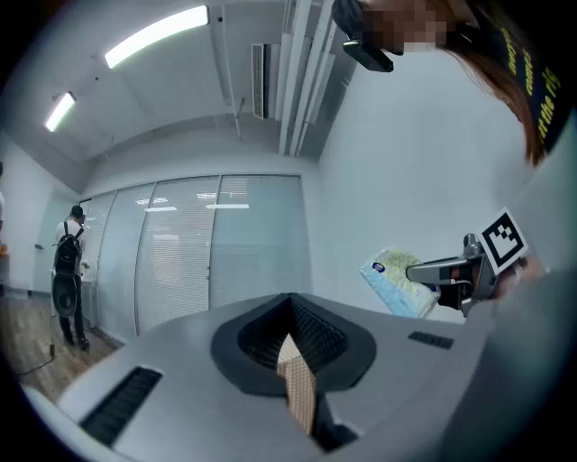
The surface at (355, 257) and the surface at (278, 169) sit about 1.49 meters from each other.
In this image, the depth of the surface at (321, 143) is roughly 2.11 meters.
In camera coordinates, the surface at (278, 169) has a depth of 1.80 meters.
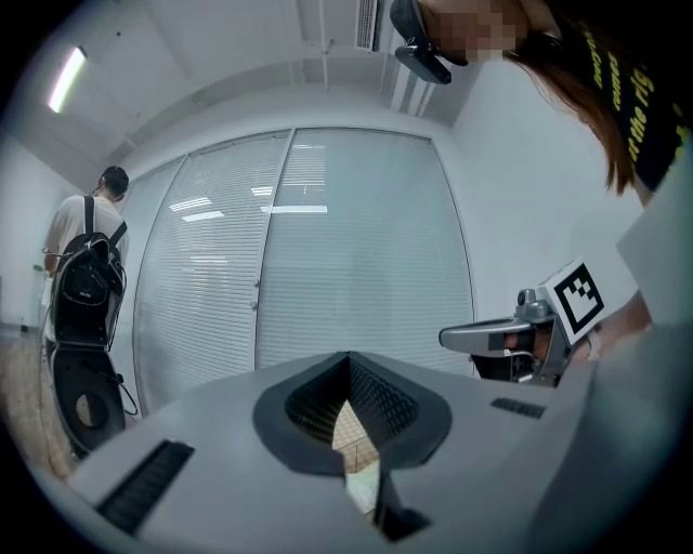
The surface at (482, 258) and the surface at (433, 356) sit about 0.63 meters from each other.
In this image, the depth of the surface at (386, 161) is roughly 0.92 meters.
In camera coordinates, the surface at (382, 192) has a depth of 0.85 meters.
